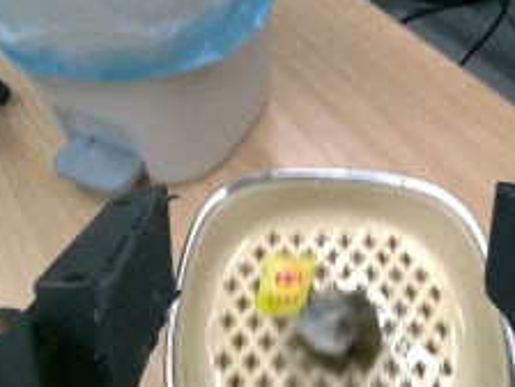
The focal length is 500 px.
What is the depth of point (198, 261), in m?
0.23
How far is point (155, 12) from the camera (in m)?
0.27
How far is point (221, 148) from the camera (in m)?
0.41
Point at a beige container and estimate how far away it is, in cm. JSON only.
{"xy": [164, 127], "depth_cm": 35.3}
